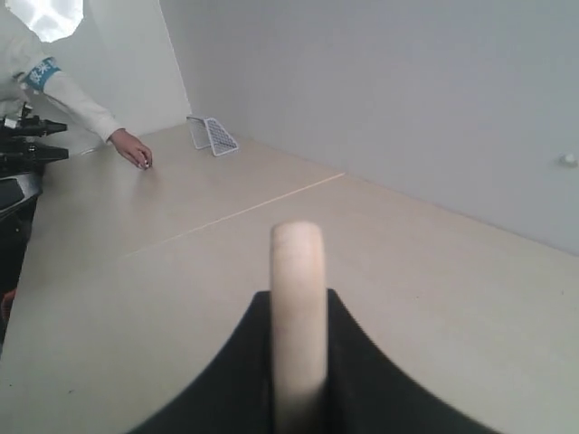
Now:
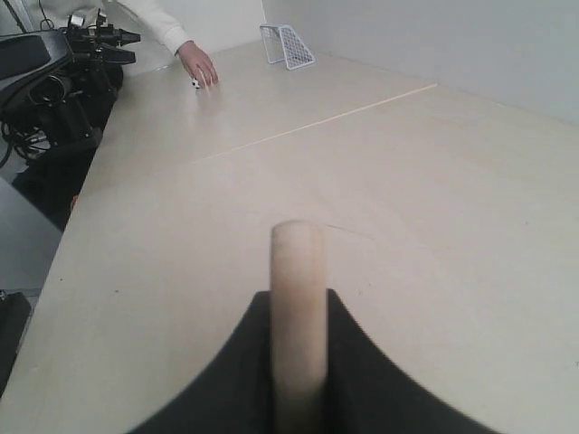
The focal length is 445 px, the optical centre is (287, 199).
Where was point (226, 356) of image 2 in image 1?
on the gripper
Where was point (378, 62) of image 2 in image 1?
[295, 150]
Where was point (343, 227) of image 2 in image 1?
hidden
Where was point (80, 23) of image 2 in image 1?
[13, 126]
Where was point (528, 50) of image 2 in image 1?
[410, 151]
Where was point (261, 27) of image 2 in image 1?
[188, 118]
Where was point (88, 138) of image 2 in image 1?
[18, 233]
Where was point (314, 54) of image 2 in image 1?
[238, 142]
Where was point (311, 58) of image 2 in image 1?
[235, 145]
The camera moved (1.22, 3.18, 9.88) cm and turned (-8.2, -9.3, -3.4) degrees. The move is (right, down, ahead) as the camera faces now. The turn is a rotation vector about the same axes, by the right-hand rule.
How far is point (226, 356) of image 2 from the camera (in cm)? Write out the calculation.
In image 1: it moves with the camera, so can't triangulate
Estimated depth ≈ 9.1 cm
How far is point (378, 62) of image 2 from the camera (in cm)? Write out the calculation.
In image 1: (295, 150)
Lens distortion: small
With the camera's turn undone = (295, 150) rotated by (8.2, 9.3, 3.4) degrees = (374, 85)
Shift in y = 85 - 62 = 23 px
Pixels from centre = 85 - 199 = -114 px
Depth = (focal length · move down - pixels from centre · move ahead) / shift = (445 · 3.18 - (-114) · 9.88) / 23 = (1415.1 - (-1126.32)) / 23 = 2541.42 / 23 = 110.5 cm
